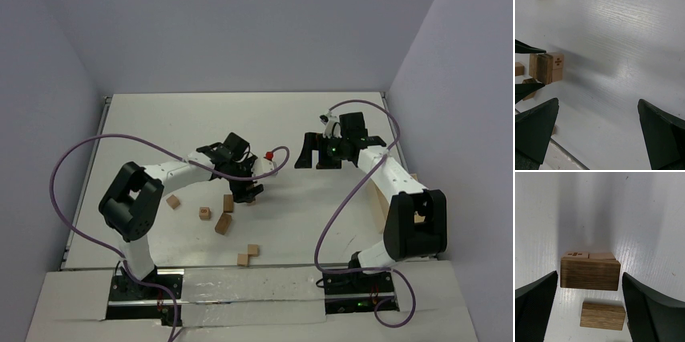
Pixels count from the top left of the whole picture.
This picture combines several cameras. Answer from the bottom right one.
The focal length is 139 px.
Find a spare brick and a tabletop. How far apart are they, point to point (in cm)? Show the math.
Spare brick: pixel (603, 315), depth ≈ 18.4 cm
Tabletop: pixel (524, 225), depth ≈ 16.9 cm
Gap across the image ≈ 15.2 cm
Depth gap = 18.4 - 16.9 = 1.5 cm
Total distance = √(gap across the image² + depth gap²) = √(15.2² + 1.5²) = 15.3 cm
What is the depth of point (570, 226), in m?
0.169
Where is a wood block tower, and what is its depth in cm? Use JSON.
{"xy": [589, 265], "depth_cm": 13.6}
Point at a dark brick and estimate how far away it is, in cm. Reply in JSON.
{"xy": [589, 277], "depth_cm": 13.9}
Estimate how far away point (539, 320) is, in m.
0.104
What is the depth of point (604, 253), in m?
0.173
